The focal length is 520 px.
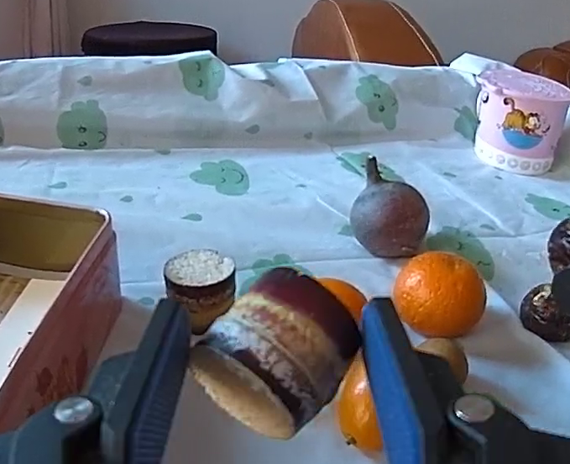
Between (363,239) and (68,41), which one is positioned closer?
(363,239)

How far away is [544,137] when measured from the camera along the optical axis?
0.443 m

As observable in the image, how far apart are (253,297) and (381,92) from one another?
0.428 metres

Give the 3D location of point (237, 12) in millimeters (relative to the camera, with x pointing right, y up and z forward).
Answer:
(-236, 1081, 2369)

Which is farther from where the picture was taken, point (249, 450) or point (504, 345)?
point (504, 345)

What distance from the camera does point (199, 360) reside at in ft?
0.374

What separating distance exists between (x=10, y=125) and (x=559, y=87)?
0.526 metres

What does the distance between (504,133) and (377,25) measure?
1.098m

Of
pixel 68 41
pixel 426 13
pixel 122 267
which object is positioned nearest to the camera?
pixel 122 267

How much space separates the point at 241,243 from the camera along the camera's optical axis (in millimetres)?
304

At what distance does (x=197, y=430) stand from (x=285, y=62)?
0.414m

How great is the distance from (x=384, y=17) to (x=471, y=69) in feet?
3.203

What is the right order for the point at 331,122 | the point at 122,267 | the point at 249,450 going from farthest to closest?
the point at 331,122 > the point at 122,267 > the point at 249,450

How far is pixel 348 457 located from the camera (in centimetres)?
17.8

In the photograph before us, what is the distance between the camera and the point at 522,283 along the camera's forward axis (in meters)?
0.289

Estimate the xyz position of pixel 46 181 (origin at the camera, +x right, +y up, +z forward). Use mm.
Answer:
(-173, 34, 343)

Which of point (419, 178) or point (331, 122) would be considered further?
point (331, 122)

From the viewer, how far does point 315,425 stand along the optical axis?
191mm

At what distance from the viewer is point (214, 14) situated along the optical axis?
2367 mm

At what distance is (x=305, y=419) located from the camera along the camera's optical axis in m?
0.110

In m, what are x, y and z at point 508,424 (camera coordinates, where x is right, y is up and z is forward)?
(0.037, -0.033, 0.076)

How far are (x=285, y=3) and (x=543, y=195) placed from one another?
88.02 inches

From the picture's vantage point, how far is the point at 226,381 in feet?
0.369
